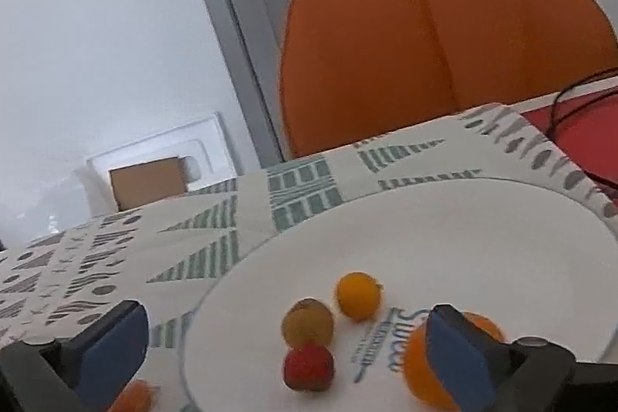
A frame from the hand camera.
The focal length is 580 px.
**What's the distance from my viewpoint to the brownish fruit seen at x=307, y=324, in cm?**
The camera is 26.9 cm from the brownish fruit seen at x=307, y=324.

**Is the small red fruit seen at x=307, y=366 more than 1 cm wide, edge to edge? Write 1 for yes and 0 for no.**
1

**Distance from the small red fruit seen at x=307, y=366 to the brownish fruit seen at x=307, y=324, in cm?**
approx 3.0 cm

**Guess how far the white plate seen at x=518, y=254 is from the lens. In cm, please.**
Roughly 27.4 cm.

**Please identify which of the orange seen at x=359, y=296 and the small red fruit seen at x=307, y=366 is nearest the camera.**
Pretty sure it's the small red fruit.

